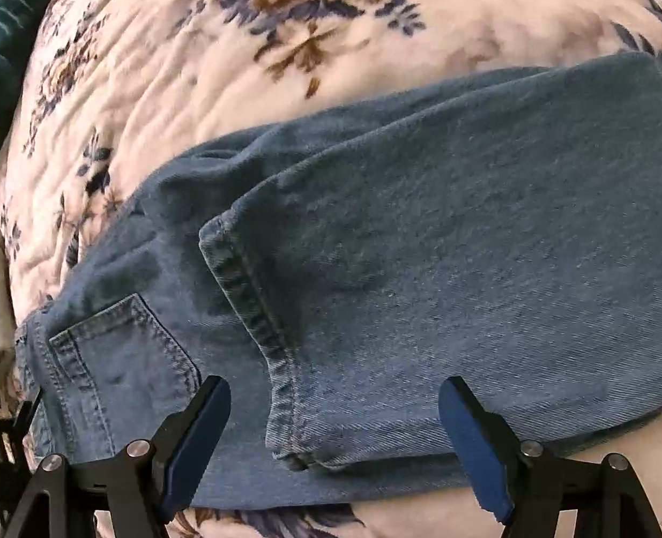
Say the depth of the back pocket at (120,358).
1. 46cm
2. 70cm
3. 19cm
4. 30cm
3
Say the depth of the surface at (452,166).
1. 13cm
2. 6cm
3. 1cm
4. 3cm
1
Say the depth of the surface at (478,349).
1. 13cm
2. 3cm
3. 6cm
4. 1cm
1
Say the depth of the surface at (364,54).
1. 15cm
2. 4cm
3. 10cm
4. 6cm
1
